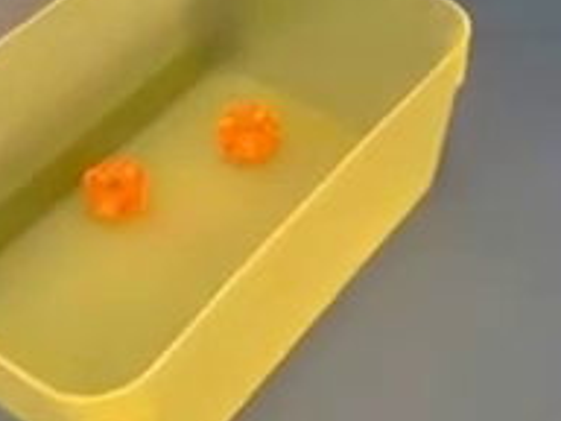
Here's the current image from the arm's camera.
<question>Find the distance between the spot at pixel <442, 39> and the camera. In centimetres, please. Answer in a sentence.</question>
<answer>Along the camera's viewing axis, the spot at pixel <442, 39> is 32.8 centimetres out.</answer>
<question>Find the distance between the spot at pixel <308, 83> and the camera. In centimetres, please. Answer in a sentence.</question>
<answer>Along the camera's viewing axis, the spot at pixel <308, 83> is 38.4 centimetres out.</answer>
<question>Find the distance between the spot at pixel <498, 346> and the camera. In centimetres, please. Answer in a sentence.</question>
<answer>Along the camera's viewing axis, the spot at pixel <498, 346> is 30.7 centimetres out.</answer>
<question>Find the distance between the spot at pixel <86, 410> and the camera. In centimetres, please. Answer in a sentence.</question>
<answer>Along the camera's viewing axis, the spot at pixel <86, 410> is 23.1 centimetres out.</answer>
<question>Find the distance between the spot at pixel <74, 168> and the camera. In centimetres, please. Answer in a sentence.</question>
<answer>Along the camera's viewing axis, the spot at pixel <74, 168> is 36.3 centimetres out.</answer>
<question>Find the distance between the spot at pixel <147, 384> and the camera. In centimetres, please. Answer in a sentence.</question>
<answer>Along the camera's viewing axis, the spot at pixel <147, 384> is 23.4 centimetres out.</answer>
